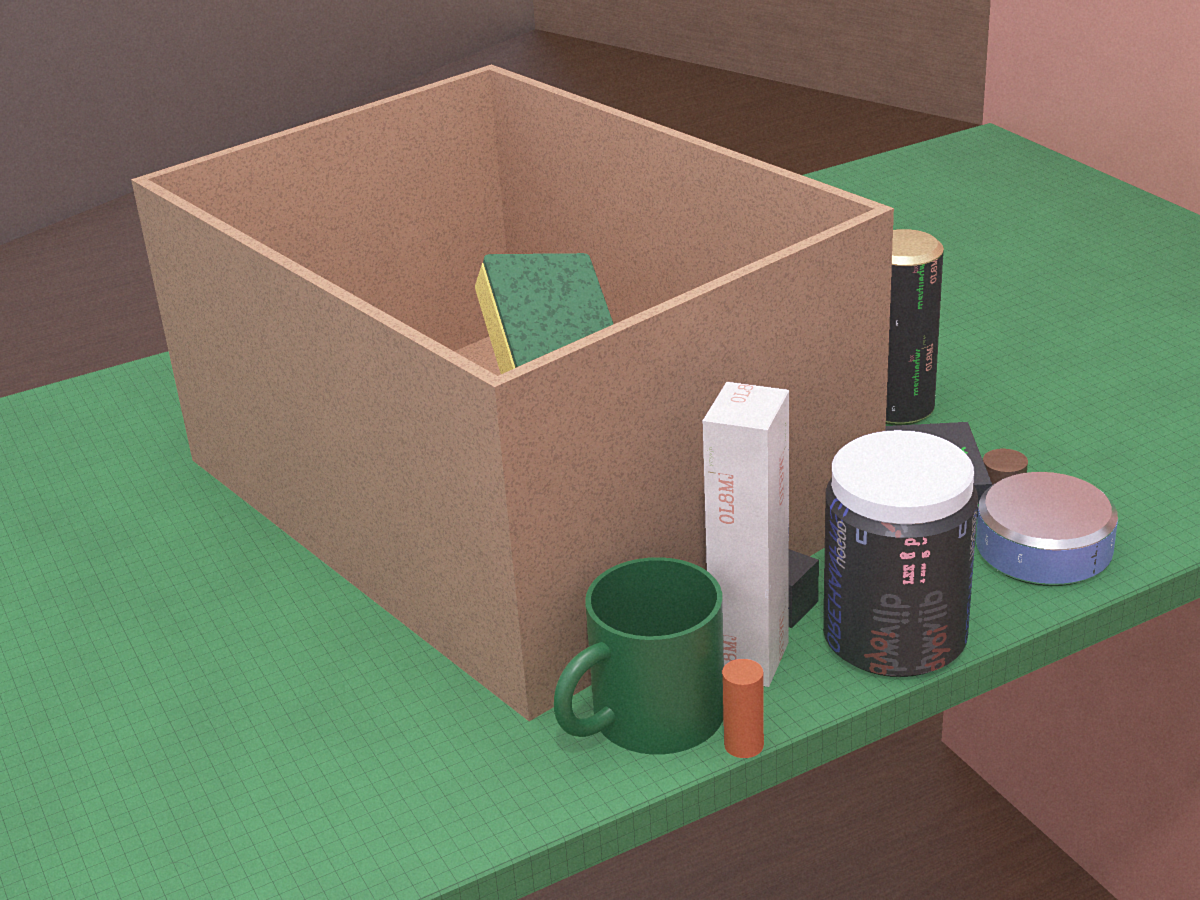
Input: Given the cylinder at column 743, row 708 and the spot at column 1046, row 803, return the one farther from the camera.
(A) the spot at column 1046, row 803
(B) the cylinder at column 743, row 708
Output: (A)
Input: From this vantage point, how far off is the spot at column 300, row 550?
(A) 3328 mm
(B) 1926 mm
(C) 1115 mm
Output: (C)
Input: In the actual world, the can at column 1046, row 528 is how far from the cylinder at column 743, row 708?
(A) 178 mm
(B) 252 mm
Output: (B)
Input: From this vantage point, how far off is the mug at column 650, row 672?
(A) 1443 mm
(B) 555 mm
(C) 894 mm
Output: (C)
Input: What distance separates the jar at column 899, row 553 from the camera?
(A) 565 mm
(B) 917 mm
Output: (B)
Input: I'd like the distance from the camera to the can at column 1046, row 528.
(A) 1027 mm
(B) 1599 mm
(C) 660 mm
(D) 2488 mm
Output: (A)
Input: The spot at column 44, row 138 or the spot at column 102, row 410, farther from camera?
(A) the spot at column 44, row 138
(B) the spot at column 102, row 410
Output: (A)
